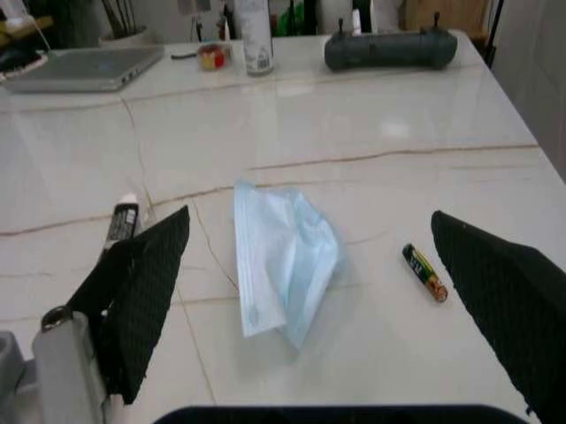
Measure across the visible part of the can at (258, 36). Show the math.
Real size ≈ 5.2 cm
Endpoints: (242, 38), (270, 35)
Size in the image = √((270 - 242)² + (38 - 35)²) = 28 px
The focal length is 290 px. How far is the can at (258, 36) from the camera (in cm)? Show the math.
Depth = focal length × real size / size in the image = 290 × 5.2 / 28 = 53.9 cm
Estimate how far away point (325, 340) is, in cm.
21.0
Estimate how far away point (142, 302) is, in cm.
8.2
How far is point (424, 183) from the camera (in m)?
0.31
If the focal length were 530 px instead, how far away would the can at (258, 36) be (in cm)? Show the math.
Depth = focal length × real size / size in the image = 530 × 5.2 / 28 = 98.4 cm
